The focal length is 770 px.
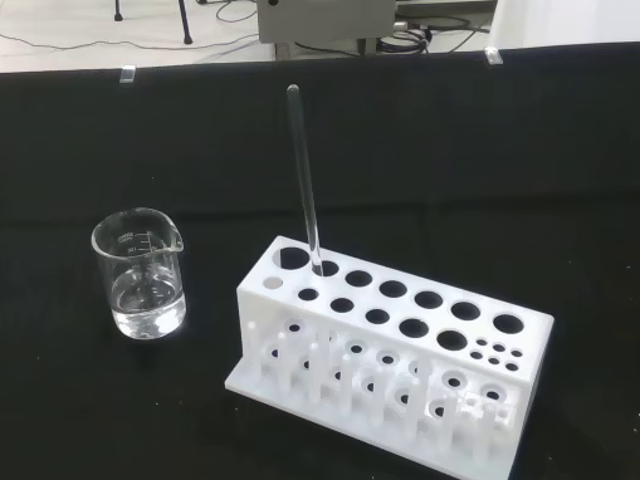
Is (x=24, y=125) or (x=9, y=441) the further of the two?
(x=24, y=125)

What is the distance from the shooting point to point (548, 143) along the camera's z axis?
0.90 meters

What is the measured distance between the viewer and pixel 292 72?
1.04m

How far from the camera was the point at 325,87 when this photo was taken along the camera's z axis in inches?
39.70

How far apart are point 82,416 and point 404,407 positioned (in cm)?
25.3

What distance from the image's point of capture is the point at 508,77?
1.02 metres

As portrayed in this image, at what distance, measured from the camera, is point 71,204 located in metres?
0.82

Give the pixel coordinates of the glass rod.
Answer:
(302, 172)

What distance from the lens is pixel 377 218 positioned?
0.80 metres

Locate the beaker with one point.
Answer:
(141, 275)

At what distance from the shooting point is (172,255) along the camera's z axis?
629 millimetres

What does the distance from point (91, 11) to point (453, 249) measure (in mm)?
2555

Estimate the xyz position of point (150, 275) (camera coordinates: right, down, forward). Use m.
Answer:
(-0.140, 0.030, 0.629)

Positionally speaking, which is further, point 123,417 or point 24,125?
point 24,125

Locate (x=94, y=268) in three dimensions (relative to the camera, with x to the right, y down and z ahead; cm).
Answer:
(-21.8, 2.8, 74.0)

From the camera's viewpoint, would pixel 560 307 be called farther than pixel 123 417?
Yes

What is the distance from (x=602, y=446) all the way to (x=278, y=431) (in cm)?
24.3

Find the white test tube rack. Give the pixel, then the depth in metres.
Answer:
(392, 358), 0.561 metres

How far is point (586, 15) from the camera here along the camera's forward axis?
147.4 centimetres

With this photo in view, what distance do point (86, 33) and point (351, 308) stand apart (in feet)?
8.23
